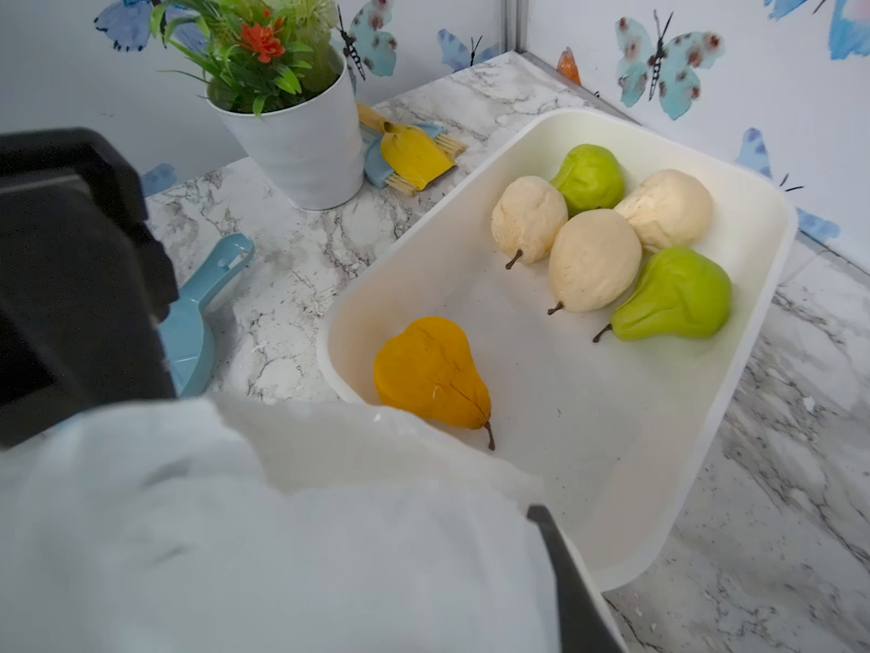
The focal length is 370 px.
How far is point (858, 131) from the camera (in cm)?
33.2
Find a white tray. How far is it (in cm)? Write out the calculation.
Pixel: (609, 413)
Opposite edges: (438, 203), (723, 413)
Size in the image = sqrt((723 - 438)^2 + (413 - 203)^2) = 354 px
Real size: about 24.9 cm
Depth = focal length * real size / size in the image = 370 * 24.9 / 354 = 26.0 cm
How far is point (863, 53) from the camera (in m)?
0.31
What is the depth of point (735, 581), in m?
0.23
